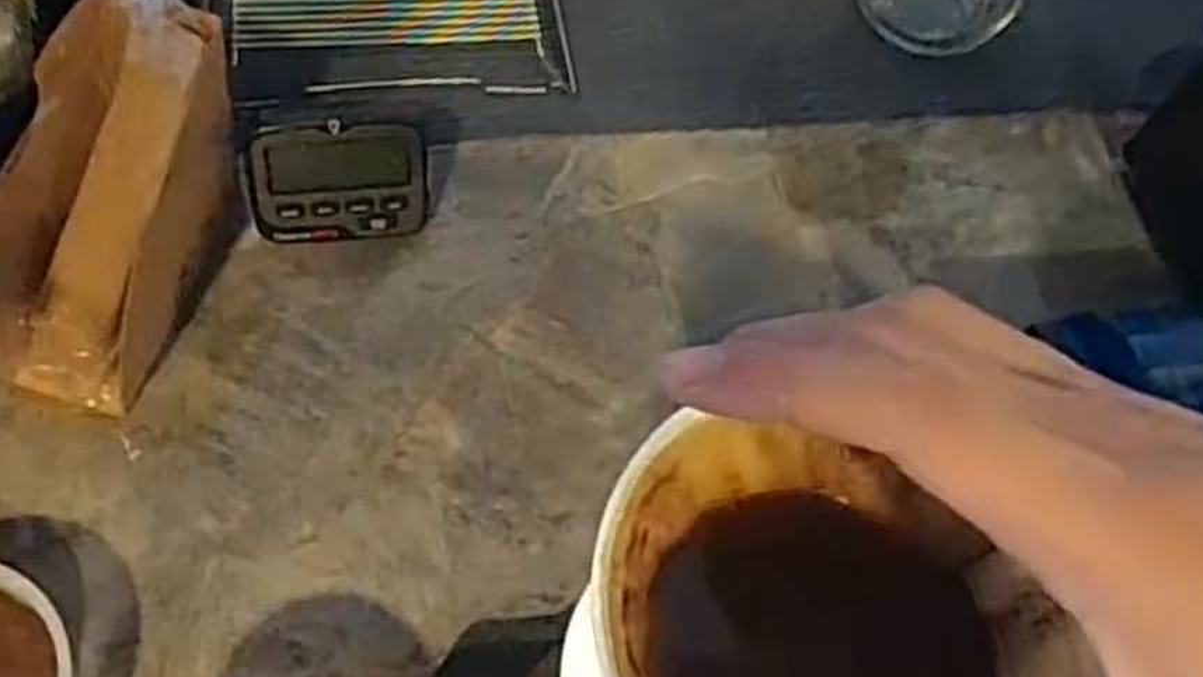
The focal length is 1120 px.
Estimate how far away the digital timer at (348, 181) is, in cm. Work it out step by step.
Edge pixels: (245, 185), (428, 173)
Real span ≈ 8.7 cm
Span in the image = √((428 − 245)² + (185 − 173)²) = 183 px
Distance = focal length × real span ÷ span in the image = 1120 × 8.7 ÷ 183 = 53.2 cm
